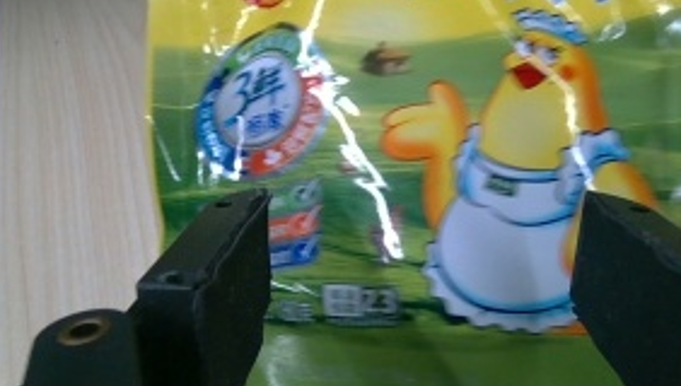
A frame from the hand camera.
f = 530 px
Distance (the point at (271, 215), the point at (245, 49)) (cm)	5
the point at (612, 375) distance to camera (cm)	12
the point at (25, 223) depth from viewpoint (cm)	20
